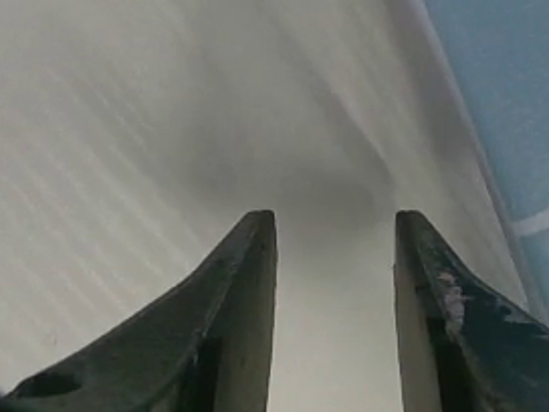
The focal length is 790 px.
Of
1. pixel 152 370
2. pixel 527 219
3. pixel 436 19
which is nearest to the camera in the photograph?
pixel 152 370

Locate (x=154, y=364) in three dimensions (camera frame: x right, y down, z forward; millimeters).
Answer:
(-12, 16, 83)

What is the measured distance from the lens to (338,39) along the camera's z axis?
0.435 feet

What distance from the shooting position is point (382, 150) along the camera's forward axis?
143mm

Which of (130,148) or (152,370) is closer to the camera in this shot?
(152,370)

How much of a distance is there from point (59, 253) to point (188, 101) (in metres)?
0.043

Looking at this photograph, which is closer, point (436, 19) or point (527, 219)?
point (436, 19)

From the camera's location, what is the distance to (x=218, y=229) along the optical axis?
154 millimetres

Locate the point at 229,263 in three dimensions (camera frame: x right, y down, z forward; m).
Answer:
(-0.006, 0.008, 0.116)

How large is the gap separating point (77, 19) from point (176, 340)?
0.225 feet

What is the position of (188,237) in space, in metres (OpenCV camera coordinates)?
(-0.016, 0.006, 0.156)

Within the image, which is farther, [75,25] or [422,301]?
[75,25]

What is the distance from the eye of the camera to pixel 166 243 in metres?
0.157

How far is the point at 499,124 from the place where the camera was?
13.8 cm

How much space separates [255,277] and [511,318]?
4.0cm

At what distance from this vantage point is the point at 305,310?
0.163 m

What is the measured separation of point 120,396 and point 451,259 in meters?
0.058

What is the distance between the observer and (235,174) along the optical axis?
0.148m

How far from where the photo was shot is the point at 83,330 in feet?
0.557

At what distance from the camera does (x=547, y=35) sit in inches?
5.07

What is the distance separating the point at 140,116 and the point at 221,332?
62mm

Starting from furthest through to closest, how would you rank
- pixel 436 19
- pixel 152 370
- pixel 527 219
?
1. pixel 527 219
2. pixel 436 19
3. pixel 152 370
